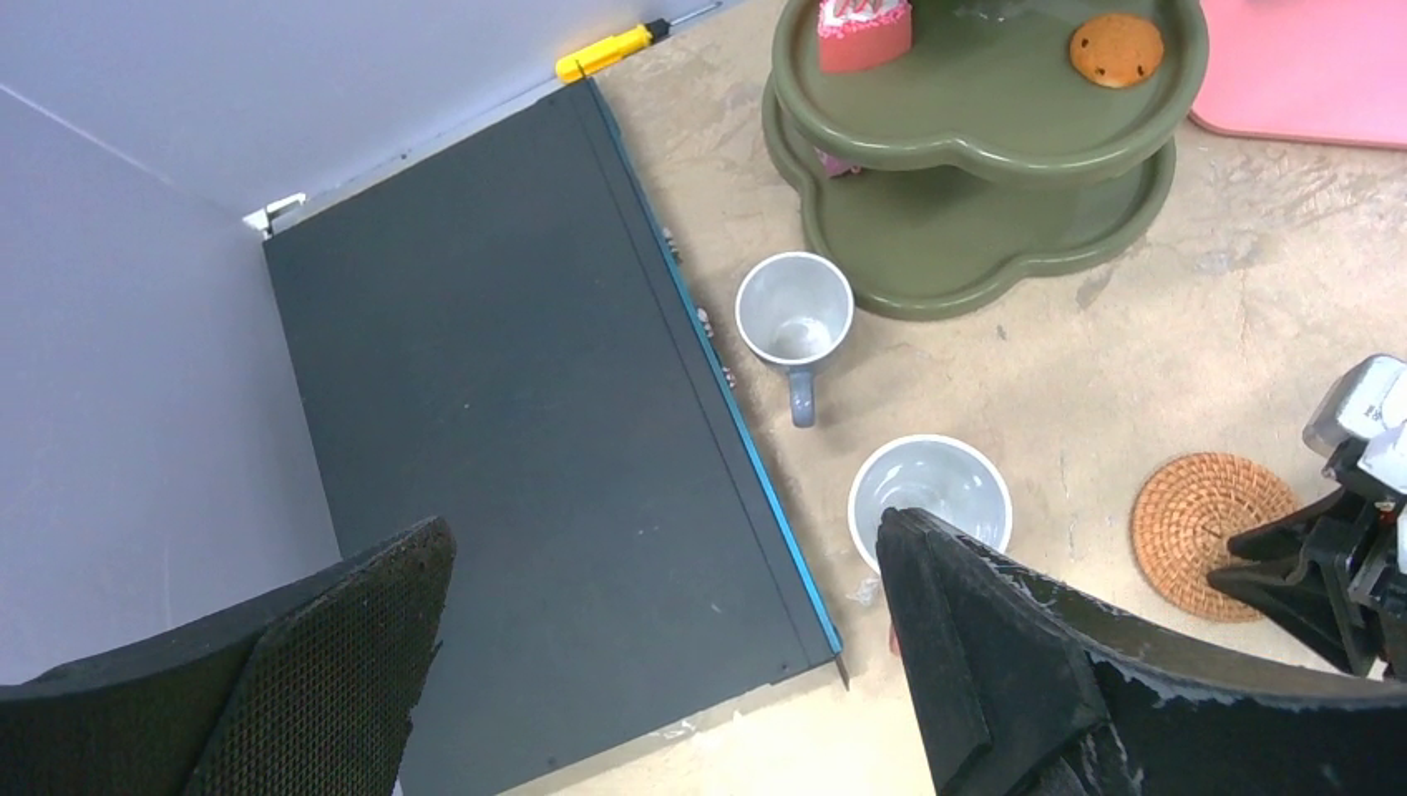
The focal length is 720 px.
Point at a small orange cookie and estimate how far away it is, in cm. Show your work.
Location: (1115, 42)
Edges: (1069, 50), (1163, 50)
Apparent span = 1163 − 1069 = 94 px
Real span ≈ 4.4 cm
Depth = focal length × real span ÷ apparent span = 720 × 4.4 ÷ 94 = 33.7 cm
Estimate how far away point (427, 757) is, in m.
0.45
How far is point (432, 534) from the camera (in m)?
0.14
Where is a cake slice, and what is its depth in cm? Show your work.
Location: (861, 48)
Edges: (820, 36), (911, 36)
Apparent span = 911 − 820 = 91 px
Real span ≈ 4.8 cm
Depth = focal length × real span ÷ apparent span = 720 × 4.8 ÷ 91 = 38.0 cm
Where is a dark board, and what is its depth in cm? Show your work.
Location: (520, 407)
Edges: (336, 531), (715, 366)
Apparent span = √((715 − 336)² + (531 − 366)²) = 413 px
Real span ≈ 28.4 cm
Depth = focal length × real span ÷ apparent span = 720 × 28.4 ÷ 413 = 49.5 cm
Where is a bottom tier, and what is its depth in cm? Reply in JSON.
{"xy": [934, 236], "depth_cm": 49.3}
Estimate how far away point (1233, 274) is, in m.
0.46
